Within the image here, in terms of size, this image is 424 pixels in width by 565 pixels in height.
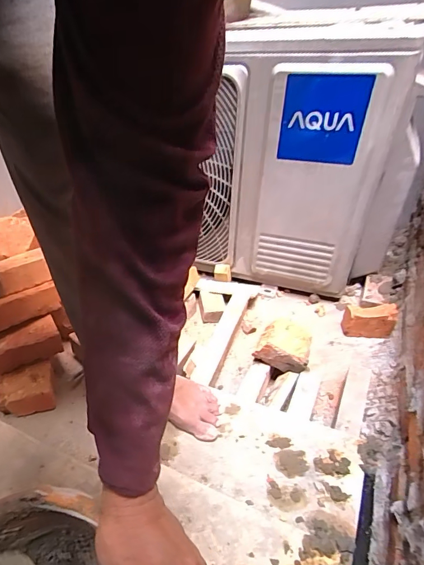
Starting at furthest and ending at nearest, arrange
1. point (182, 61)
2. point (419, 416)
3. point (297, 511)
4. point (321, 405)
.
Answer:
point (321, 405) → point (419, 416) → point (297, 511) → point (182, 61)

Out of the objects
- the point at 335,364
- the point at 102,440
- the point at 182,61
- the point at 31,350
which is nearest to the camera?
the point at 182,61

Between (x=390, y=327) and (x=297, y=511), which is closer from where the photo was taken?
(x=297, y=511)

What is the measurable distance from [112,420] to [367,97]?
0.721 metres

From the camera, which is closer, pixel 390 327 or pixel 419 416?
pixel 419 416

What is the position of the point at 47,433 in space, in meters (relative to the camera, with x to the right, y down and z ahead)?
(-0.286, 0.264, 0.607)

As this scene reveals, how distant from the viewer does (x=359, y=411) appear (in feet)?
2.328

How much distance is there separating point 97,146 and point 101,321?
0.110m

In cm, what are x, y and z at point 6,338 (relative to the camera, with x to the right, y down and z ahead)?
(-37.6, 10.4, 65.5)

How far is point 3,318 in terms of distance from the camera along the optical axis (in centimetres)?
66.1

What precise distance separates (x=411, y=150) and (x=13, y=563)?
0.947m

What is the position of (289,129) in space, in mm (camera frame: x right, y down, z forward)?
(140, -283, 845)

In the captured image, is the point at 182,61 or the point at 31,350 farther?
the point at 31,350

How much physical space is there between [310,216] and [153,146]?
739 millimetres

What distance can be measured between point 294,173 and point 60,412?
2.211ft

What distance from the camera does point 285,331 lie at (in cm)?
80.9

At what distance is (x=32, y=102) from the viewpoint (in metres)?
0.372

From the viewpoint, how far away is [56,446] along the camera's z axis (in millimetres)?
587

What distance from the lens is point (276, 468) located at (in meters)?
0.589

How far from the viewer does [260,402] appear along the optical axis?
2.372 ft

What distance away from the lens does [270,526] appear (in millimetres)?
502

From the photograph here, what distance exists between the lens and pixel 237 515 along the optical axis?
0.510 meters

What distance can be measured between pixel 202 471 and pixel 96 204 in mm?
478
